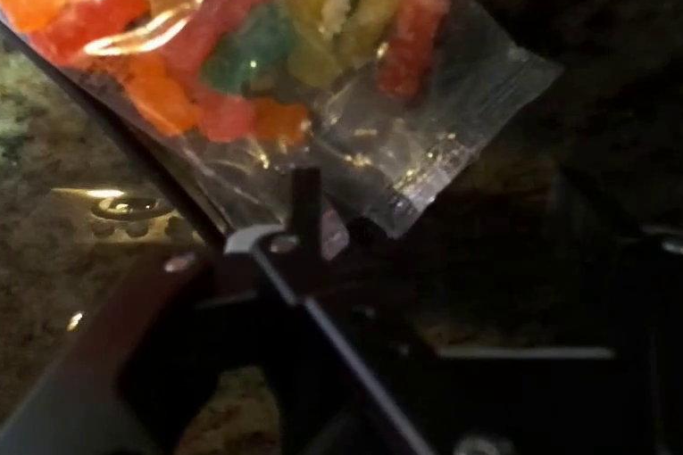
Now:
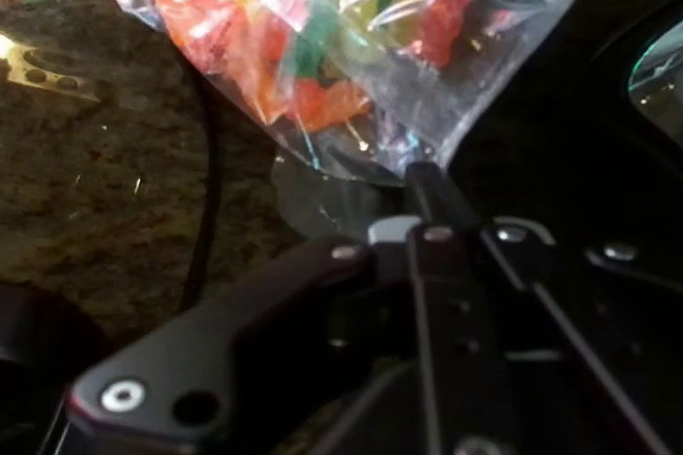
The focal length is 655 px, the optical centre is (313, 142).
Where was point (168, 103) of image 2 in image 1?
hidden
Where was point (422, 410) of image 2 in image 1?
on the gripper
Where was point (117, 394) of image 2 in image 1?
on the gripper
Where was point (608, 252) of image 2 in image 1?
on the gripper
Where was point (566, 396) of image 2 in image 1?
on the gripper
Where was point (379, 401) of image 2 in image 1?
on the gripper
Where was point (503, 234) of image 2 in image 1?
on the gripper
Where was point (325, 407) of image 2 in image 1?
on the gripper
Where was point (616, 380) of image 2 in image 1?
on the gripper
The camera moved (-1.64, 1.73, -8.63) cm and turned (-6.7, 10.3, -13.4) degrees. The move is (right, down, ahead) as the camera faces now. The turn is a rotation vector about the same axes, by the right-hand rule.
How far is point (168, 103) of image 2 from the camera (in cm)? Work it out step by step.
Same point in image 1: hidden, so can't triangulate
Estimated depth ≈ 28.2 cm
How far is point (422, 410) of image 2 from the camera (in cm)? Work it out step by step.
Same point in image 1: it moves with the camera, so can't triangulate
Estimated depth ≈ 7.6 cm
